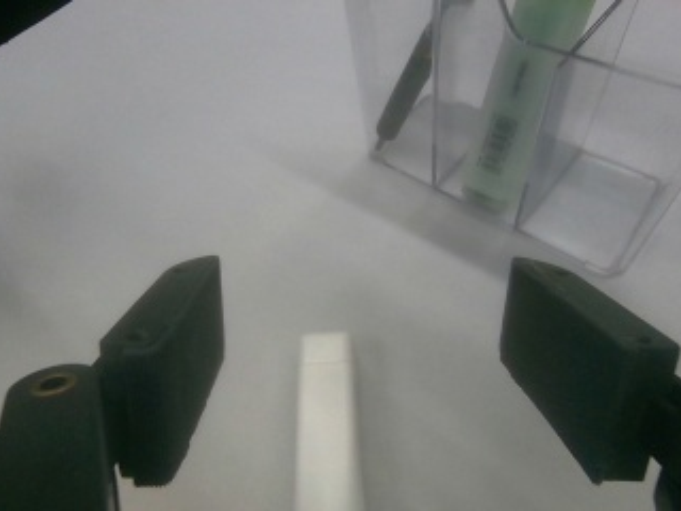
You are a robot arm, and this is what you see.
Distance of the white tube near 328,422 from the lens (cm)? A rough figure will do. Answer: Roughly 15 centimetres.
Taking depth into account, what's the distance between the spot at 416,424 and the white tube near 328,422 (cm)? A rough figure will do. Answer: Looks like 4 centimetres.
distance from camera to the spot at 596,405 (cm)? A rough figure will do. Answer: Close to 7 centimetres.
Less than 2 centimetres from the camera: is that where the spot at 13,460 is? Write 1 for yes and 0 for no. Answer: 0
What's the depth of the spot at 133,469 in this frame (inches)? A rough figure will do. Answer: Close to 3 inches.
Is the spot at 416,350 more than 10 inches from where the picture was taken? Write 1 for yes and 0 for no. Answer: 0
